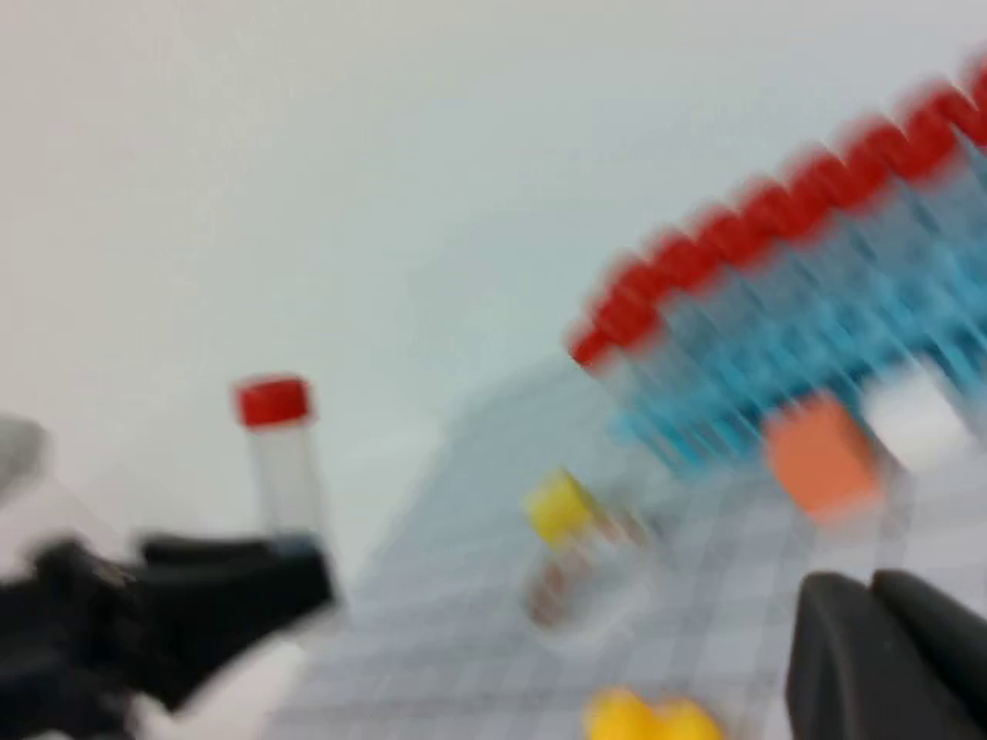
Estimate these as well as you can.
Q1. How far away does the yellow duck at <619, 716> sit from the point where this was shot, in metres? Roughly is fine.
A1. It's about 0.38m away.

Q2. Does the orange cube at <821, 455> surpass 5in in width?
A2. no

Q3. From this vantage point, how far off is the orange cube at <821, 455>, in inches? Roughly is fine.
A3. Maybe 17in.

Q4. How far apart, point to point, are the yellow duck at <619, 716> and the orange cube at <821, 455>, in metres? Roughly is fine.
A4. I'd say 0.15m.

